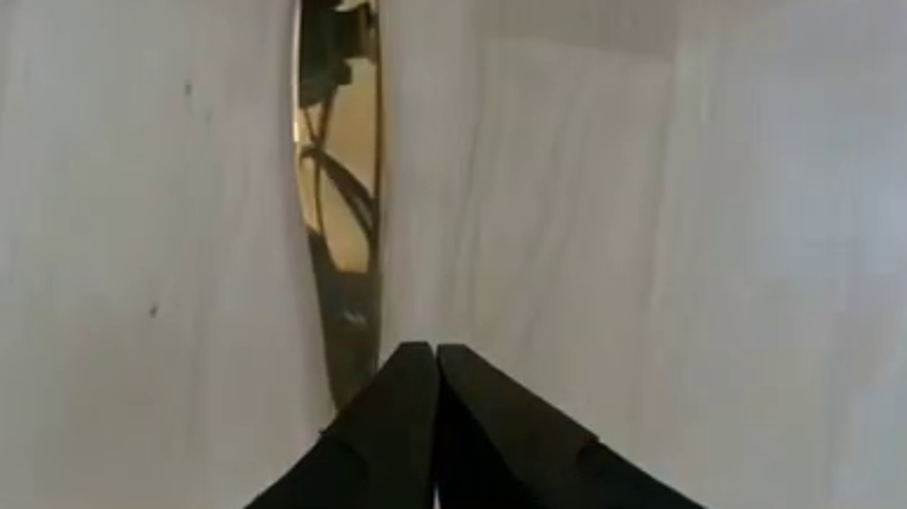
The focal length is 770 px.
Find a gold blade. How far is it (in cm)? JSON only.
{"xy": [340, 128], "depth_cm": 15.5}
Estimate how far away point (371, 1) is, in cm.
15.7
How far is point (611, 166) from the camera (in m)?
0.163
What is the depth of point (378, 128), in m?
0.157
